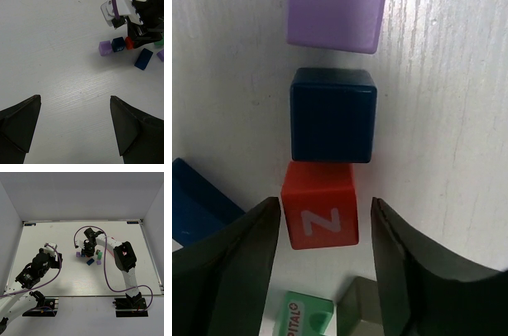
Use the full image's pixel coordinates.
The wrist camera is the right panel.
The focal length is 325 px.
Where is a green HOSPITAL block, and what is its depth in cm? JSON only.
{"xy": [297, 325], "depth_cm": 17.3}
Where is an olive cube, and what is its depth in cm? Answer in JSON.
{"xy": [359, 325], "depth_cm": 16.4}
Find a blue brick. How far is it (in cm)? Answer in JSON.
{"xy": [185, 201], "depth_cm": 14.7}
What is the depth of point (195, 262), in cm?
7.5
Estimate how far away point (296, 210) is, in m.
0.130
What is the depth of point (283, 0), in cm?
12.2
